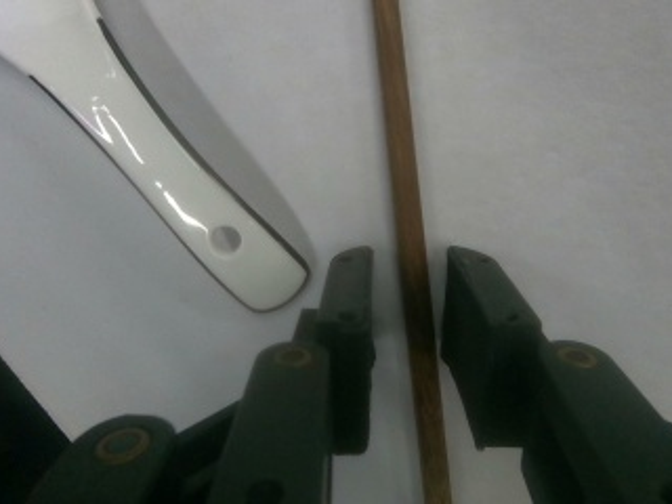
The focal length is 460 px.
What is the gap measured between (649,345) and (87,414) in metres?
0.141

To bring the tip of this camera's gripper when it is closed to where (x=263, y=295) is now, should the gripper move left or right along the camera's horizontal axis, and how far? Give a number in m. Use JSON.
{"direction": "left", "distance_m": 0.033}

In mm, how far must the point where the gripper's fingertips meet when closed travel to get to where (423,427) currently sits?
35

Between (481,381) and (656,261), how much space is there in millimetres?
64

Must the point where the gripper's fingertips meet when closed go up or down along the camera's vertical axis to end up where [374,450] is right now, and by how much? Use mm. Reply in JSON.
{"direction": "down", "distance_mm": 42}

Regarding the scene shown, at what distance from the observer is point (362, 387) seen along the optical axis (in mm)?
71

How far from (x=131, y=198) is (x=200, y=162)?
0.97 inches

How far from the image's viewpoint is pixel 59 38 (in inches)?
3.64

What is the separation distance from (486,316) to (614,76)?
68mm

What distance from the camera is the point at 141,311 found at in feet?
0.371

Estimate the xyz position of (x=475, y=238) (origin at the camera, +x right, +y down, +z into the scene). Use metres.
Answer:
(0.033, -0.003, 0.105)

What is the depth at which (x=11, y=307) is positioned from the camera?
0.115m

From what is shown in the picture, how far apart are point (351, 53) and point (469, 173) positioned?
0.123ft

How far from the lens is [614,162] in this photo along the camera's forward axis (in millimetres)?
101

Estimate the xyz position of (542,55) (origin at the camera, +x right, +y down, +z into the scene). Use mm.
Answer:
(46, -44, 98)

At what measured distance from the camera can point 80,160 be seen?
0.108m

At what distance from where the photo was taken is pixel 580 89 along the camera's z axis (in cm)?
9.9

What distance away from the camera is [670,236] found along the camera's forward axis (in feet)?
0.336

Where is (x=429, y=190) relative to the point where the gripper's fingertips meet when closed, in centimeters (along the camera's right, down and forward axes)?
(0.5, -2.3, -0.7)

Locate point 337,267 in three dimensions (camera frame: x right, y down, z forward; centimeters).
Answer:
(0.0, 0.3, 8.9)

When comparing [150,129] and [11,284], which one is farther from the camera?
[11,284]

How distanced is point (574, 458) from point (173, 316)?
0.091 m

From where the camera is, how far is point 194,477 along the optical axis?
0.203ft
